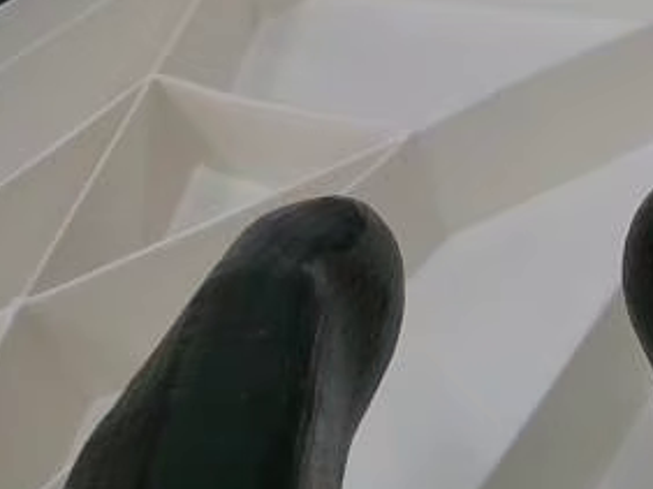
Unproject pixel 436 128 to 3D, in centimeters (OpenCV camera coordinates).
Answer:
(2.5, -2.7, 21.8)

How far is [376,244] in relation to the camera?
0.09m

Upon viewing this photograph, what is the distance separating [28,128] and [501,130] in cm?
17.0

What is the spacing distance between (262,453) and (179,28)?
0.28m

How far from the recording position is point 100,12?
34.3cm

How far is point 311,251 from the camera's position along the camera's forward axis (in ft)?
0.27

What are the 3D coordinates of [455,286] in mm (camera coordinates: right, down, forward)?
(29, 9, 218)

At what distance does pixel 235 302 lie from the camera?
0.245ft

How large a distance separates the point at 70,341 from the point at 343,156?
7.7 centimetres

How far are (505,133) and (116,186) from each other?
4.26 inches

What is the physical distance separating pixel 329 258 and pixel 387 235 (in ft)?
0.05

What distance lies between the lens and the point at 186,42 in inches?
12.56

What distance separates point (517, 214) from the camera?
0.23 metres

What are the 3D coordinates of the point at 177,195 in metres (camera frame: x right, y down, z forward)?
(-0.042, -0.014, 0.279)

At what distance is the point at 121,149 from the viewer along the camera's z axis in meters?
0.27

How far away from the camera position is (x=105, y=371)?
0.22 meters

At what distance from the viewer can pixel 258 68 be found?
0.32 meters
